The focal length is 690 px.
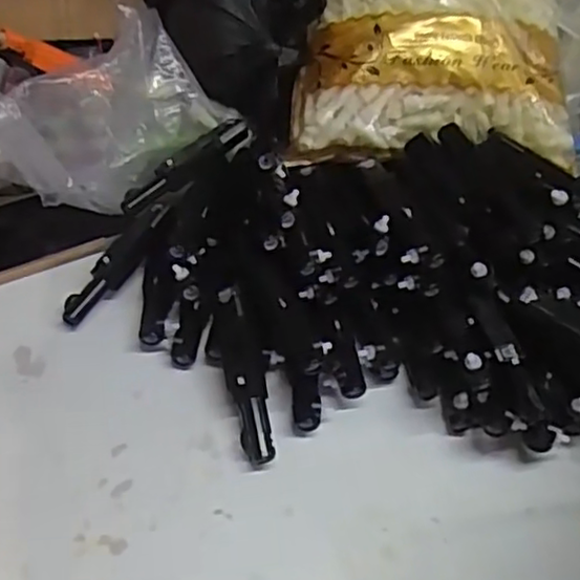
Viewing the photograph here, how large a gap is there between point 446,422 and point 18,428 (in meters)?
0.286

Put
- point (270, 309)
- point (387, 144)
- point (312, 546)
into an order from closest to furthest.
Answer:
point (312, 546) → point (270, 309) → point (387, 144)

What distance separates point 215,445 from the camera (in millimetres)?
456

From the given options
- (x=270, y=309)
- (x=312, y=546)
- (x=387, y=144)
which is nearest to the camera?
(x=312, y=546)

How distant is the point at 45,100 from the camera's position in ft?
1.637

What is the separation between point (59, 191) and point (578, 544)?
0.425 meters

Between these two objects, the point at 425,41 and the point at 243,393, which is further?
the point at 425,41

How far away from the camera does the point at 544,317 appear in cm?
47.8

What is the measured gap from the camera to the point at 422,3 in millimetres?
533

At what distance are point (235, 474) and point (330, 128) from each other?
272 millimetres

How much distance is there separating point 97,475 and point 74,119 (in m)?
0.292

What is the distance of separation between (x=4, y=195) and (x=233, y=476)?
307mm

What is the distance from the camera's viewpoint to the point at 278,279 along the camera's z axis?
49.3 cm

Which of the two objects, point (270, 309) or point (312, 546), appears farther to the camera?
point (270, 309)

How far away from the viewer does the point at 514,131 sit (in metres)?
0.541

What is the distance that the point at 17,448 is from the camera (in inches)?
17.15

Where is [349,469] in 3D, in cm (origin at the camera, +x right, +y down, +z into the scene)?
(3.8, 11.6, 46.5)

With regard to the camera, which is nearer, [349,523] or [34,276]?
[349,523]

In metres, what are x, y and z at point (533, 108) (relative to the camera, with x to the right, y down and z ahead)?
(0.187, -0.140, 0.538)

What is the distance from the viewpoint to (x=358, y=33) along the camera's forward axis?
0.538m

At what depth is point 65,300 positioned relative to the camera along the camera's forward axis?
0.507 meters

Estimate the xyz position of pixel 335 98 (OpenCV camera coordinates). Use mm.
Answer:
(35, -151, 540)
